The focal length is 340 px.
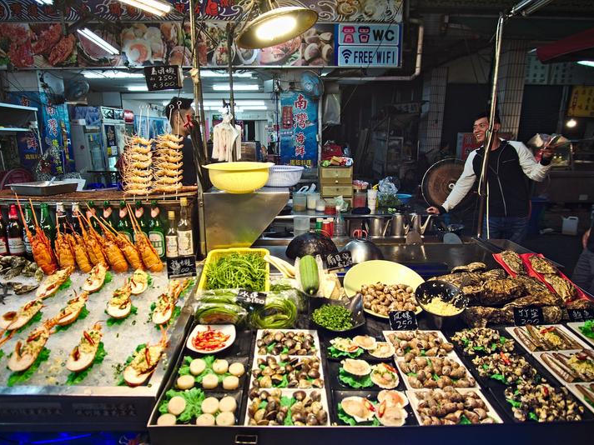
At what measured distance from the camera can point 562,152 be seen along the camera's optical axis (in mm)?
8025

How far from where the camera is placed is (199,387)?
1.53 m

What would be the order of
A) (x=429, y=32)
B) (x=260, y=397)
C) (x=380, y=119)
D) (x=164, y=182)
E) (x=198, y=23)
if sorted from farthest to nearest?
1. (x=380, y=119)
2. (x=429, y=32)
3. (x=198, y=23)
4. (x=164, y=182)
5. (x=260, y=397)

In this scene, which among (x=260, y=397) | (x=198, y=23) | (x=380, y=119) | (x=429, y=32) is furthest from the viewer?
(x=380, y=119)

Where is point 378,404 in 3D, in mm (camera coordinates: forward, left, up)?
(1453, -347, -780)

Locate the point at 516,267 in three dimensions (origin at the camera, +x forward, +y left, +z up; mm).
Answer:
(2436, -1564, -324)

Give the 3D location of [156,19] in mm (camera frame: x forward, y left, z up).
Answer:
(6364, 2668, 3851)

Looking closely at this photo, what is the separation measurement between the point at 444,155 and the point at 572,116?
147 inches

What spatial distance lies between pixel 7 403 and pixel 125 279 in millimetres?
1033

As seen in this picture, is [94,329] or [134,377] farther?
[94,329]

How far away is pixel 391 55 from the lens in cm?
677

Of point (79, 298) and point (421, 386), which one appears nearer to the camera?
point (421, 386)

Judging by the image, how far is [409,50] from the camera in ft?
25.2

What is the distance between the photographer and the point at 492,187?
4421 millimetres

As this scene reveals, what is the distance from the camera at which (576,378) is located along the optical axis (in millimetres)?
1596

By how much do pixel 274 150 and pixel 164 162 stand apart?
8599 millimetres

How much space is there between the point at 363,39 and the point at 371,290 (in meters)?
6.12

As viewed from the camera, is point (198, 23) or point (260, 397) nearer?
point (260, 397)

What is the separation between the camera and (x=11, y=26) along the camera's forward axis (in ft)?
20.8

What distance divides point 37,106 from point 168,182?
295 inches

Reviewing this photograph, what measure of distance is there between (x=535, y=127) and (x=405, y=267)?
1047 cm

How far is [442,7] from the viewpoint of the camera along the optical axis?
23.4 ft

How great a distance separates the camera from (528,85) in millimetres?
9941
